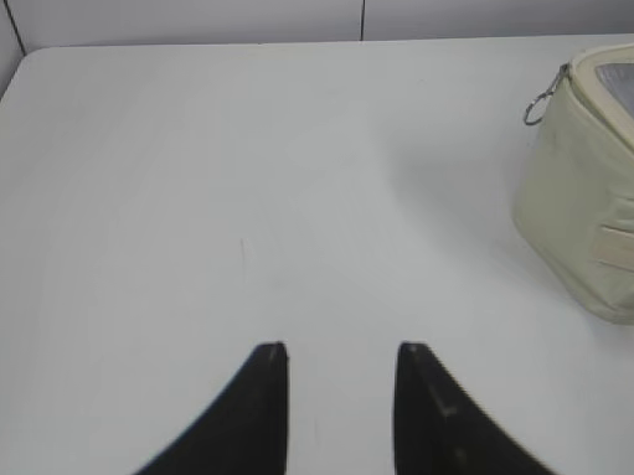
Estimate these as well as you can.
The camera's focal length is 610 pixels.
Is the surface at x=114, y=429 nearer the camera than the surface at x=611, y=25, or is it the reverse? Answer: The surface at x=114, y=429.
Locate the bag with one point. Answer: x=625, y=201
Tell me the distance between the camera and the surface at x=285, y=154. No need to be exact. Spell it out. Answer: Five hundred twenty-eight millimetres.
